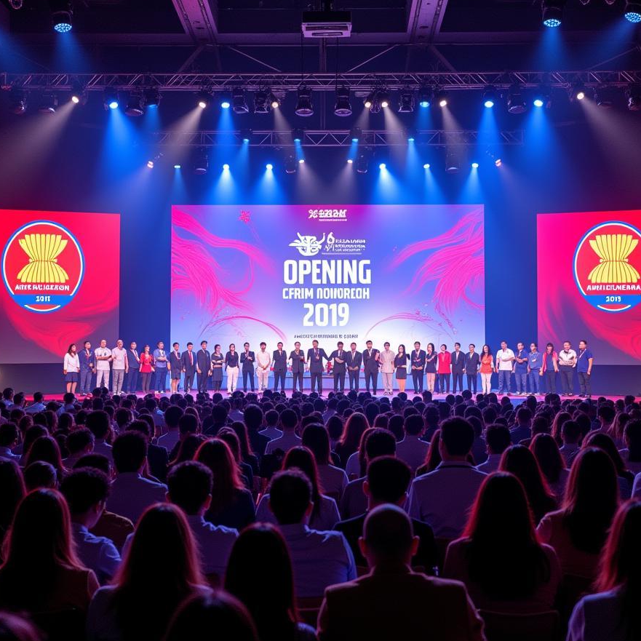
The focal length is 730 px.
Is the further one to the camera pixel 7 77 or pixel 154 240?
pixel 154 240

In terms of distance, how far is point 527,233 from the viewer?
822 inches

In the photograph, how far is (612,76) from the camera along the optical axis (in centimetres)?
1789

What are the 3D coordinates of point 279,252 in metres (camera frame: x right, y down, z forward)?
(-1.21, -1.98, 21.28)

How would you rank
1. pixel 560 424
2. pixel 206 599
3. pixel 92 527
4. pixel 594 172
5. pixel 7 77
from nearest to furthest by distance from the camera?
pixel 206 599 → pixel 92 527 → pixel 560 424 → pixel 7 77 → pixel 594 172

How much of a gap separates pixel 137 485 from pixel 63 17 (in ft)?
36.2

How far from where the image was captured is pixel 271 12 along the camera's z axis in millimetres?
17038

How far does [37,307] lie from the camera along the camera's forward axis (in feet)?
63.7

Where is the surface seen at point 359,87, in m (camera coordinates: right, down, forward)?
(0.91, -5.39, 16.81)

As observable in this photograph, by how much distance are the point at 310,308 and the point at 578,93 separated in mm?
9131

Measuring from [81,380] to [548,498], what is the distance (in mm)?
16661

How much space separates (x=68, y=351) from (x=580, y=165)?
585 inches

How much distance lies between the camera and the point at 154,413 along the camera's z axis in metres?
9.82

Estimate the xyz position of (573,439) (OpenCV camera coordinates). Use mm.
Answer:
(2253, 1055, 6416)

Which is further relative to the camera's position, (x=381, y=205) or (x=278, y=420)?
(x=381, y=205)

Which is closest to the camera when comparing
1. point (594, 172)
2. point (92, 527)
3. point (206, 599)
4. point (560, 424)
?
point (206, 599)

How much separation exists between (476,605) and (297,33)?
53.8ft

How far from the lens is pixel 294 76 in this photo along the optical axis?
16.8 meters

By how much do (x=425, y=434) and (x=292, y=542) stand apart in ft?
19.4

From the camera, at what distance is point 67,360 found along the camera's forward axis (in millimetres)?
18805

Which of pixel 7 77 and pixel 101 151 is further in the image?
pixel 101 151

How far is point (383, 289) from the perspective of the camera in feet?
69.6

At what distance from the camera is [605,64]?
1825 cm
